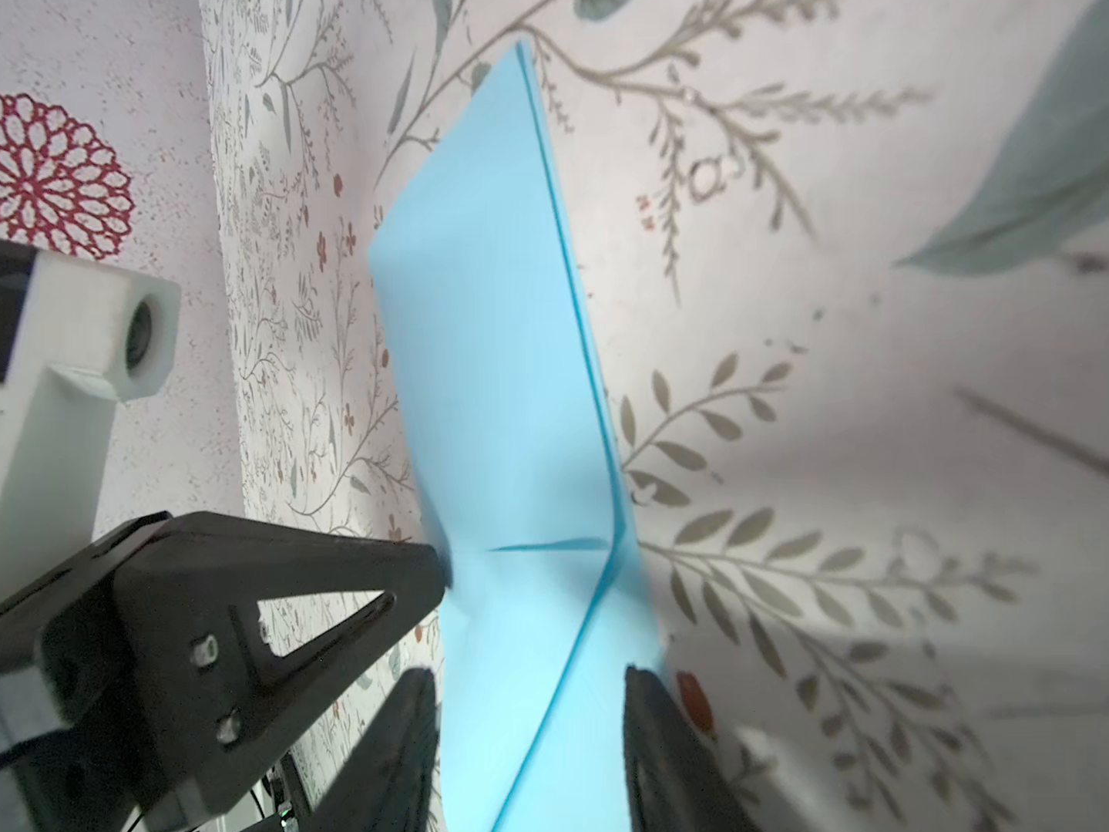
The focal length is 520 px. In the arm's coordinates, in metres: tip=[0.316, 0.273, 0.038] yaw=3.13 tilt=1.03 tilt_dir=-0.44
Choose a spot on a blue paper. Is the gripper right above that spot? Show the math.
Blue paper: at (525, 507)
Spot straight below the gripper: (613, 658)
Error right in the image ≈ -0.029 m
Error up in the image ≈ 0.023 m
Image right, in the arm's axes = (cos(yaw), sin(yaw)) = (cos(3.13), sin(3.13)) = (-1.000, 0.012)
Image up, in the arm's axes = (-sin(yaw), cos(yaw)) = (-0.012, -1.000)
Move = error right * image right + error up * image up = -0.029 * (-1.000, 0.012) + 0.023 * (-0.012, -1.000) = (0.029, -0.023) m
Target = tip + move = (0.316, 0.273) + (0.029, -0.023) = (0.345, 0.250) m
Length of the move = sqrt(0.029^2 + (-0.023)^2) = 0.037 m
Lined up (within 0.02 m)? 0.037 >= 0.02, so no
